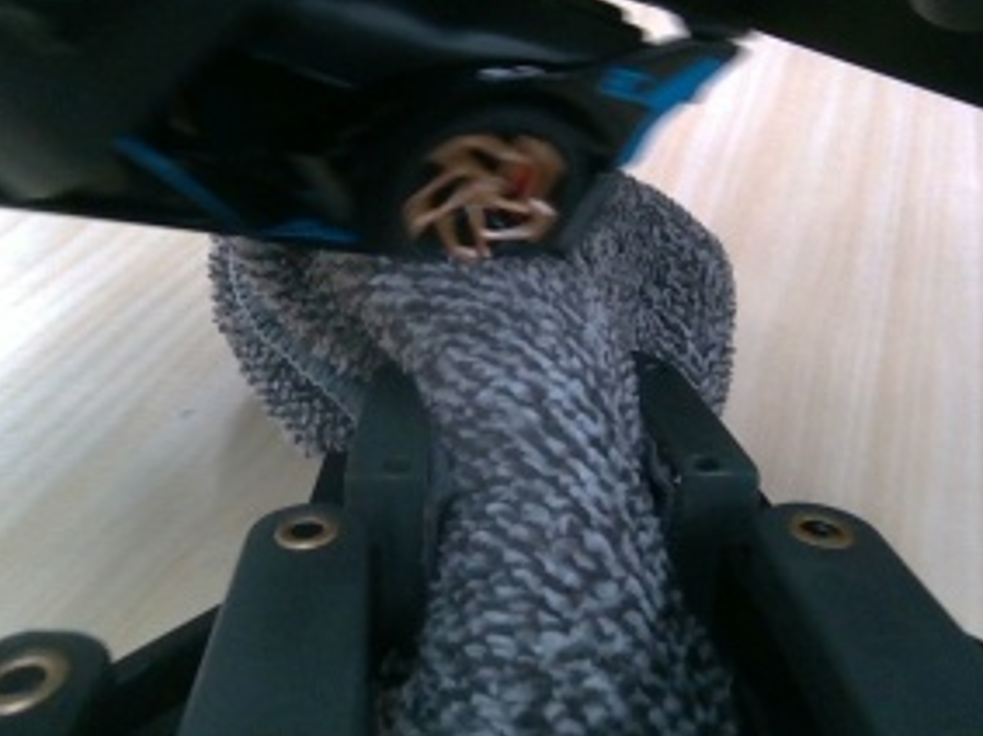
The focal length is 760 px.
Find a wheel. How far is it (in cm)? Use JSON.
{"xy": [481, 178], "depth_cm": 7.8}
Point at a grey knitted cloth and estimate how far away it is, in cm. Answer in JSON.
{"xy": [564, 682], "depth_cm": 5.5}
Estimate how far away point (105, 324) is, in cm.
18.0
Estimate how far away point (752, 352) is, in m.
0.206
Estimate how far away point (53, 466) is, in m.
0.154
